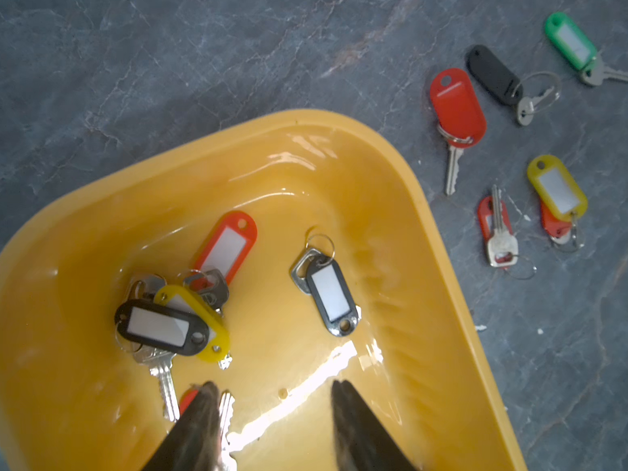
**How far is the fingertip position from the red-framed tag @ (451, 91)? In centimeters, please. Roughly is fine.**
Something like 20 centimeters.

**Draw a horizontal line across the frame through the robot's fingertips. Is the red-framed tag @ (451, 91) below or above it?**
The red-framed tag @ (451, 91) appears above the robot's fingertips in the frame.

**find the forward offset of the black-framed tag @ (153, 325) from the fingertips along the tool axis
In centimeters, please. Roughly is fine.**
Roughly 4 centimeters.

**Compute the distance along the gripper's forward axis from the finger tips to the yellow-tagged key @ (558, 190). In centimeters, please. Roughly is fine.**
Close to 12 centimeters.

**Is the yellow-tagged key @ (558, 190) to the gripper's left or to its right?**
It's right for the yellow-tagged key @ (558, 190).

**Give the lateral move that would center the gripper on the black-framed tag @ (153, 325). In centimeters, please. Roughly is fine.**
6 centimeters left, roughly.

